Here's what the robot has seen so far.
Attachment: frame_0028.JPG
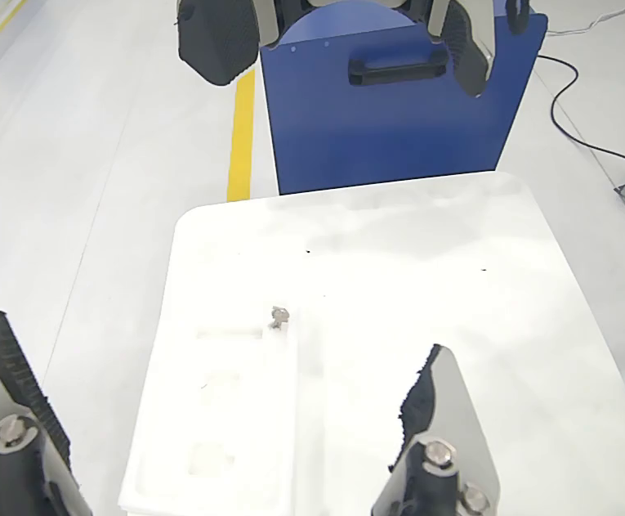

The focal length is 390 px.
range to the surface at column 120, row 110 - 2206 millimetres
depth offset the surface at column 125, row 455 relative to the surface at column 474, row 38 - 804 millimetres
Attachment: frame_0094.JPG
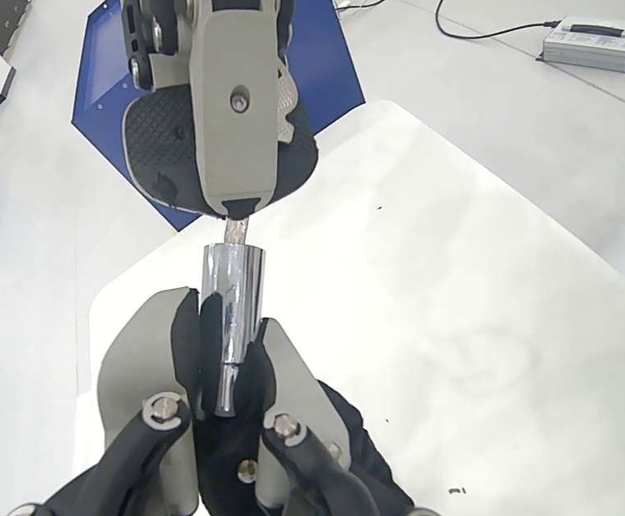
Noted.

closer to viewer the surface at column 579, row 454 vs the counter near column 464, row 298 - the surface at column 579, row 454
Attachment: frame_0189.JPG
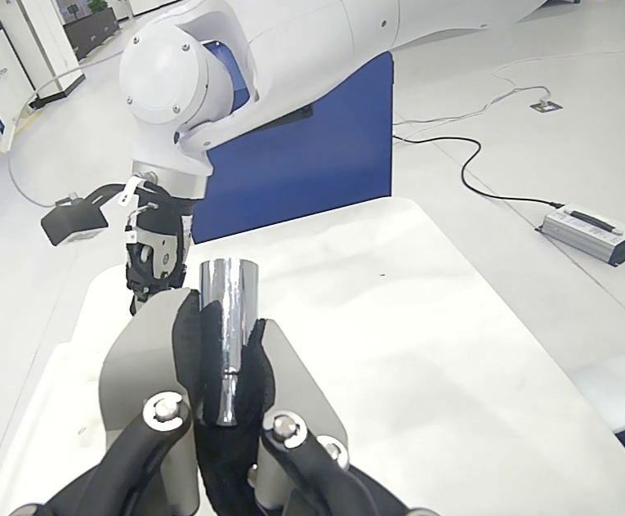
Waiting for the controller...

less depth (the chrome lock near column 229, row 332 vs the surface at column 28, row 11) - the chrome lock near column 229, row 332
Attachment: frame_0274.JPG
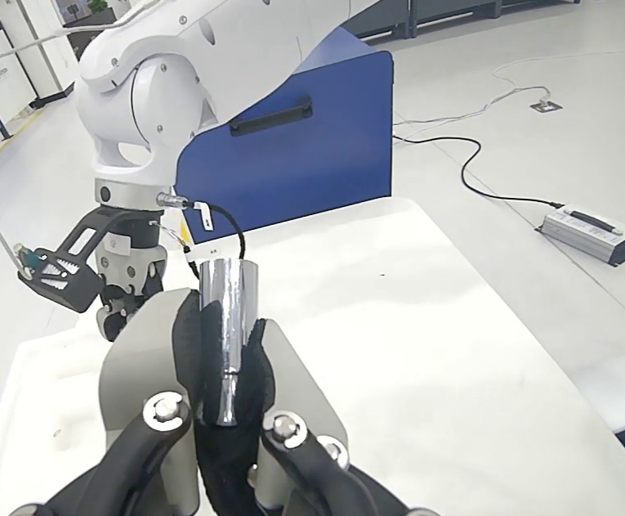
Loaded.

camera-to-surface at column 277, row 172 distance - 750 millimetres
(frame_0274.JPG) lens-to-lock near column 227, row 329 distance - 119 millimetres
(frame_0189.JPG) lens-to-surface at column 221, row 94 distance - 358 millimetres
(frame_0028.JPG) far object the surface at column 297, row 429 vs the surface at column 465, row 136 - the surface at column 465, row 136
